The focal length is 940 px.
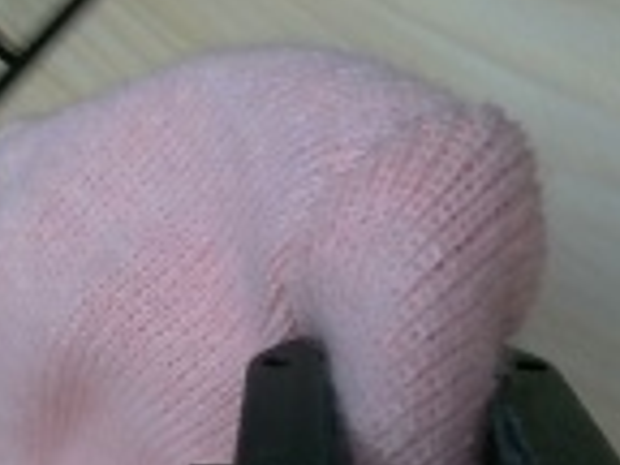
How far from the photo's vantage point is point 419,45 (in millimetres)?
218

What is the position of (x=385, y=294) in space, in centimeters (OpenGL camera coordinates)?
(0.7, -0.6, -9.3)

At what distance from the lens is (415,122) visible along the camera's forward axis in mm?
104

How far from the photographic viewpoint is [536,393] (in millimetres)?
92

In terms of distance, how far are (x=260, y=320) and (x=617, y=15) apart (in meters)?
0.114

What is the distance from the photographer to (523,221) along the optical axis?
101 millimetres

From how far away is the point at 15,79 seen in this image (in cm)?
26.3

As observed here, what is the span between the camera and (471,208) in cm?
9.6

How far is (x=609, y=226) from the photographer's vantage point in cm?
18.4

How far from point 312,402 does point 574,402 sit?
2.6cm

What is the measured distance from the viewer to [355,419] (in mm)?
89

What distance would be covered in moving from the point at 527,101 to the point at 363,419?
0.421ft

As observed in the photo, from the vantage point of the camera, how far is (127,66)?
0.250m

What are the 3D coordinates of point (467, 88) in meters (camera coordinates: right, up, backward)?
(0.034, 0.031, -0.209)

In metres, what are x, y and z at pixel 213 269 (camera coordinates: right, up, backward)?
(-0.015, -0.006, -0.148)
